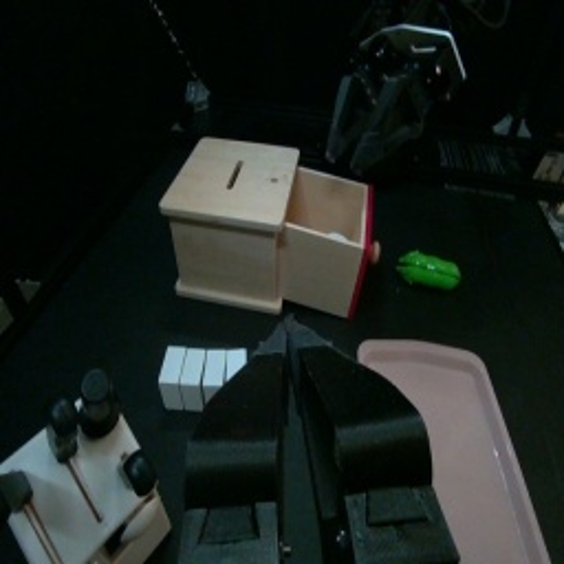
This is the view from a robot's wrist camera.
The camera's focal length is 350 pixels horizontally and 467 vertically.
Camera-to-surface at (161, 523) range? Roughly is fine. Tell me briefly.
About 30 centimetres from the camera.

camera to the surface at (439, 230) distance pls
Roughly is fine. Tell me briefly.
It's roughly 61 centimetres from the lens.

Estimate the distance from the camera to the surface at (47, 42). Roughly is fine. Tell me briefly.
Looks like 46 centimetres.

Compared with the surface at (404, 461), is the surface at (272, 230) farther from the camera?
Yes

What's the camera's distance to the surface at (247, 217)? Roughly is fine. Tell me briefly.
Maybe 41 centimetres.

